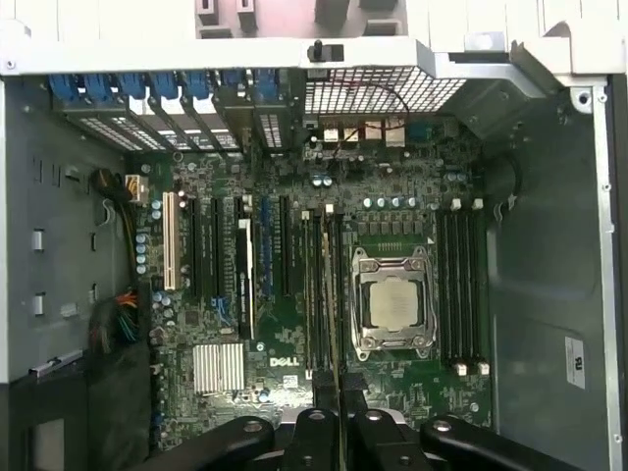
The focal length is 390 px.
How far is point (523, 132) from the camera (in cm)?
28.9
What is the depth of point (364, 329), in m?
0.350
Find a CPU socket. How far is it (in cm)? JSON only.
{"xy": [393, 318], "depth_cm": 35.0}
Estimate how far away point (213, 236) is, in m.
0.348
